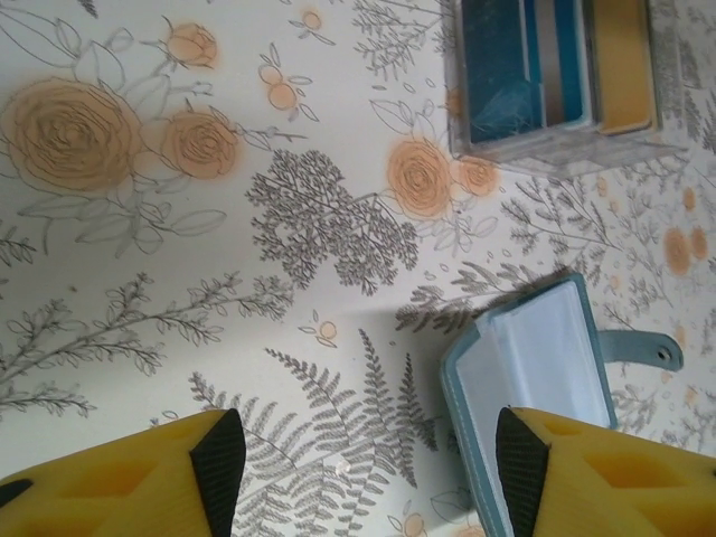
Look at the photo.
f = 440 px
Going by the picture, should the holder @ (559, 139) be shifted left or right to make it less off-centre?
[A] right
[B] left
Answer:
B
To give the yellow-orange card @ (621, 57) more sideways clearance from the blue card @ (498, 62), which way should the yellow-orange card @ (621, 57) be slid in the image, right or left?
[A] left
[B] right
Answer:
B
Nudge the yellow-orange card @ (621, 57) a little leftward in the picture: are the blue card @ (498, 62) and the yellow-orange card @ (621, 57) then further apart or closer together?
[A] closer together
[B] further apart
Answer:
A
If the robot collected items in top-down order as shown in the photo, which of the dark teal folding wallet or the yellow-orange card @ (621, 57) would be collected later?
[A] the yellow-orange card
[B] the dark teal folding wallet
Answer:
B
